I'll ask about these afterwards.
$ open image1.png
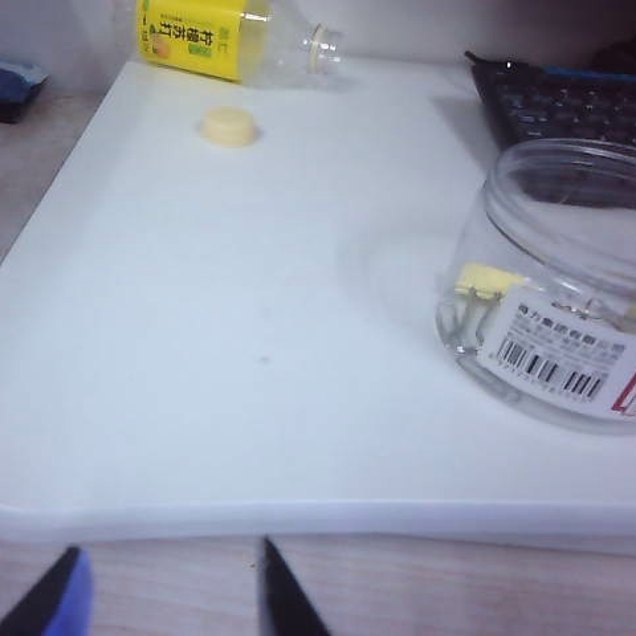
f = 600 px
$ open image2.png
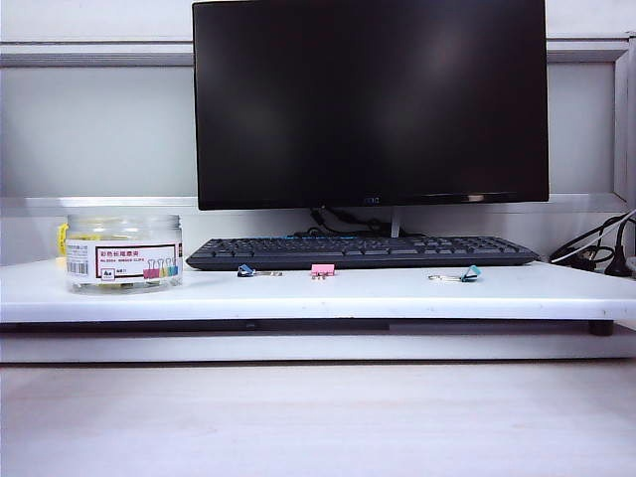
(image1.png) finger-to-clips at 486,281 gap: 16.0 centimetres
